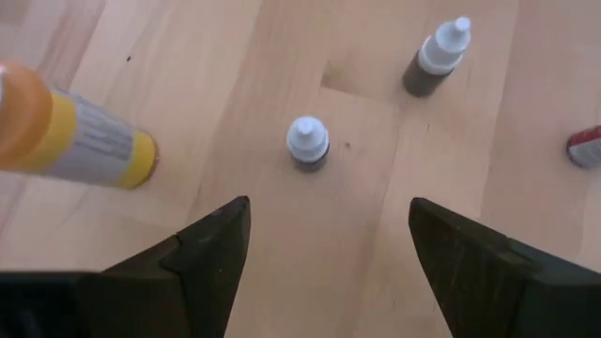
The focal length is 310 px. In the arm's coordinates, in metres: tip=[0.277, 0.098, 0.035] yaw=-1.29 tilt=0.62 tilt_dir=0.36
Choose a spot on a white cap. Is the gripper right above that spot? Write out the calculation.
White cap: at (445, 45)
Going straight down, the gripper lands at: (326, 228)
Offset right in the picture: about 0.048 m
Offset up in the picture: about 0.069 m
Picture right, in the arm's axes = (cos(yaw), sin(yaw)) = (cos(-1.29), sin(-1.29)) = (0.277, -0.961)
Picture up, in the arm's axes = (-sin(yaw), cos(yaw)) = (0.961, 0.277)
Move = offset right * picture right + offset up * picture up = 0.048 * (0.277, -0.961) + 0.069 * (0.961, 0.277) = (0.080, -0.027) m
Goal = tip + move = (0.277, 0.098) + (0.080, -0.027) = (0.357, 0.071) m
Length of the move = sqrt(0.080^2 + (-0.027)^2) = 0.084 m
Lined up (within 0.02 m)? 0.084 >= 0.02, so no
